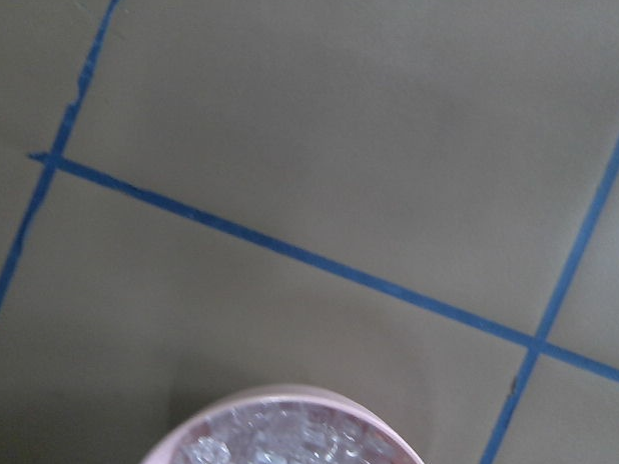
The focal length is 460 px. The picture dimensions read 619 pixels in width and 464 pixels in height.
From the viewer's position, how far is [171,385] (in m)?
0.348

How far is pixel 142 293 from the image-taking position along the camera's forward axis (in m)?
0.348

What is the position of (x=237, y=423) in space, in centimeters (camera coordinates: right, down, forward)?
(-4.6, 12.4, 30.0)

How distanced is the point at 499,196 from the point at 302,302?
0.559 ft

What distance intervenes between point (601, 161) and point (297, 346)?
0.272 meters

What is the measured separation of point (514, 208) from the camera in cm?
35.3

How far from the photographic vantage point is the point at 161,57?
0.347 metres

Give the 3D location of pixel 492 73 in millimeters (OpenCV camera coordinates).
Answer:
(138, -120, 348)

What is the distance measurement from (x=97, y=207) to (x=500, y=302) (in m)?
0.316

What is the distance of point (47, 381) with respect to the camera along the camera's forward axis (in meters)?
0.350

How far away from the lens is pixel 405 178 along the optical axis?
352mm

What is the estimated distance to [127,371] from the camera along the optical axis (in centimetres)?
34.7

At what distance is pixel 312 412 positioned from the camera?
1.002 ft

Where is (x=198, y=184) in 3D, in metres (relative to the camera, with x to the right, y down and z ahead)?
(-0.084, -0.036, 0.350)

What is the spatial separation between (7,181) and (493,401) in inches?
16.09

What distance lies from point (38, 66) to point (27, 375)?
0.765ft

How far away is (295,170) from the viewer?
13.83 inches

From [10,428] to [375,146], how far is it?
0.351m
